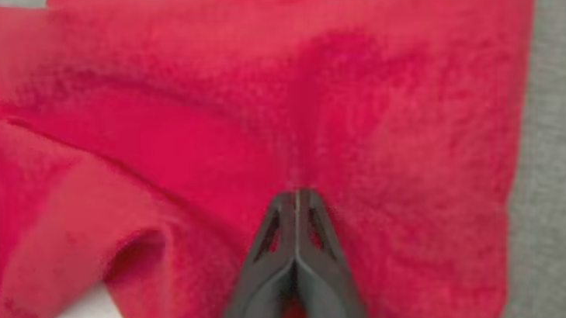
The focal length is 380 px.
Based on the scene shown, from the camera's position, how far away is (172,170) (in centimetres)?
12.7

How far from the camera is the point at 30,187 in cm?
13.7

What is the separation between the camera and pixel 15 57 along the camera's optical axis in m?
0.142

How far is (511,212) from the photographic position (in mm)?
94

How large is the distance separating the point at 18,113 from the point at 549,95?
179mm

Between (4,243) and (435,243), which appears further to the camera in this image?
(4,243)

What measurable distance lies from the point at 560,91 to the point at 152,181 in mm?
121

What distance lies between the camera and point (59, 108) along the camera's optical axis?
143 millimetres

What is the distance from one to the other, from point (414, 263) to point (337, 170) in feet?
0.103

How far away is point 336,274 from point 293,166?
0.146 feet

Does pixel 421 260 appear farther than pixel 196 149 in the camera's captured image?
No

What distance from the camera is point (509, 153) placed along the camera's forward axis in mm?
93

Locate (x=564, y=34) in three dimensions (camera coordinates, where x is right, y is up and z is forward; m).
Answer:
(0.076, 0.034, 0.101)

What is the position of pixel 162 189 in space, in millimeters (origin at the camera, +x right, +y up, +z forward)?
(-38, -10, 123)

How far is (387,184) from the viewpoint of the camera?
0.098 meters

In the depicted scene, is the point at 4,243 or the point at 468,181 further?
the point at 4,243

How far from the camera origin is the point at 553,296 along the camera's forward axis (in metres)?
0.085

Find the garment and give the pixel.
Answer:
[227, 91]
